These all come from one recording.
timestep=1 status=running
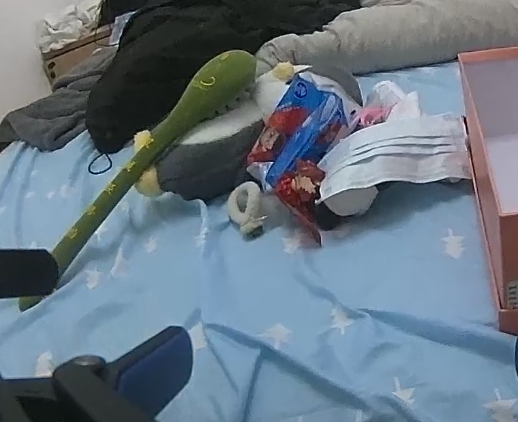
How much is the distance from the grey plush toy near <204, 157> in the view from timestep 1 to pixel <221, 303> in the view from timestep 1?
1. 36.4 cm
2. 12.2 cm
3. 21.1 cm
3
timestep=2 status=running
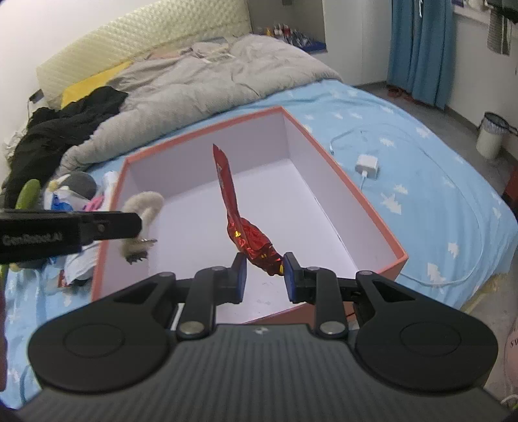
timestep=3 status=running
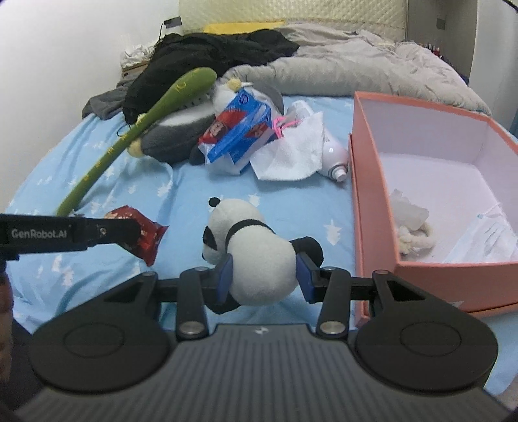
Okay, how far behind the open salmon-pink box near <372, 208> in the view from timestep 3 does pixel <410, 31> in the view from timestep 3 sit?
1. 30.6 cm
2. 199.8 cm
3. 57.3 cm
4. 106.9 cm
4
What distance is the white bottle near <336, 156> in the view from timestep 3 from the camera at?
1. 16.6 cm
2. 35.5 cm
2
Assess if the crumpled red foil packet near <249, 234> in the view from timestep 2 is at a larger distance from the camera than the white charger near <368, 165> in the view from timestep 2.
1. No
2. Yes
1
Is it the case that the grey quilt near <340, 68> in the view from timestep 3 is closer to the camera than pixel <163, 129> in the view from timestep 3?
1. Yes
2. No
2
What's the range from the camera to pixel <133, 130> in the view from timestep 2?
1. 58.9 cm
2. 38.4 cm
1
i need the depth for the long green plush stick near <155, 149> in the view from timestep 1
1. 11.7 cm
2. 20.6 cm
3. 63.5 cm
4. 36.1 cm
3
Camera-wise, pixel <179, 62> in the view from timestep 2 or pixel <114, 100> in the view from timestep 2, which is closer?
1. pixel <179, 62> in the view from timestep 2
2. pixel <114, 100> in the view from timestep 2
2
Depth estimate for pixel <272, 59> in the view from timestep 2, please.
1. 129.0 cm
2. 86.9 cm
2
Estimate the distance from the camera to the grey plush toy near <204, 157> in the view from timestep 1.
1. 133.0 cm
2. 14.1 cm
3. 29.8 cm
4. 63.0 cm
4
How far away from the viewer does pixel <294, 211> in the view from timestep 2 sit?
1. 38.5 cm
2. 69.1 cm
1
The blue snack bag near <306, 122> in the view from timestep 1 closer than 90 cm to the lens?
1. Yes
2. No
1
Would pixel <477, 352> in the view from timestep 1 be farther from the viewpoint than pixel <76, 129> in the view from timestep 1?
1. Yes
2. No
2
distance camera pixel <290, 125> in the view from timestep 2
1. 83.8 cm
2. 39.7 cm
2
